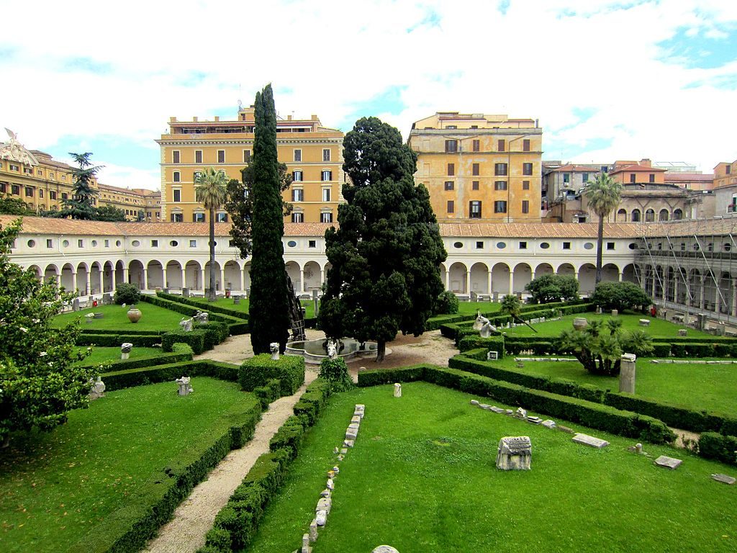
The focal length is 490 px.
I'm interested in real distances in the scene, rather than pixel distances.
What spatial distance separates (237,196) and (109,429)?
2789cm

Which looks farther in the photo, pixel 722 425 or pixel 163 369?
pixel 163 369

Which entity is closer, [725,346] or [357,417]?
[357,417]

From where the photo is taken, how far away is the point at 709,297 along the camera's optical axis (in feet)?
126

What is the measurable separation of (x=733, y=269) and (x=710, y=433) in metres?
24.5

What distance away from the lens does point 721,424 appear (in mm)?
14570

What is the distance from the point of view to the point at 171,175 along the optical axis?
64250 mm

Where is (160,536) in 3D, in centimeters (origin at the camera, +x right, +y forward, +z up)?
(-432, 1023, -539)

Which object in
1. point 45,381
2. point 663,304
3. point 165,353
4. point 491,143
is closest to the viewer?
point 45,381

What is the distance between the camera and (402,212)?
23.0 metres

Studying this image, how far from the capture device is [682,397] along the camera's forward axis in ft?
60.3

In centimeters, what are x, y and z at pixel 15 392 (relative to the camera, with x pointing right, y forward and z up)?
(-847, 1185, -277)

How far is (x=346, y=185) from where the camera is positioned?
77.8ft

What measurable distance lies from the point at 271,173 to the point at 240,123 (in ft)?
155

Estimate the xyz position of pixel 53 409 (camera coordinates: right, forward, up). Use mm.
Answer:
(-8216, 12883, -3465)

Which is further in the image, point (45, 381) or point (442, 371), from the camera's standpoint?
point (442, 371)

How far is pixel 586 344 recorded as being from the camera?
21656mm

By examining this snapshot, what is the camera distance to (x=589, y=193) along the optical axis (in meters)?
44.0

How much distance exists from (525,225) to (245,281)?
98.2 feet

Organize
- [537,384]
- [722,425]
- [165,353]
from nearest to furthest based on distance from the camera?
[722,425] → [537,384] → [165,353]

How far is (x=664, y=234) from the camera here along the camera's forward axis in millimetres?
44031

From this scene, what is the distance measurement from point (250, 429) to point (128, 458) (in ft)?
11.3

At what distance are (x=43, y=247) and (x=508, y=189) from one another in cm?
4854
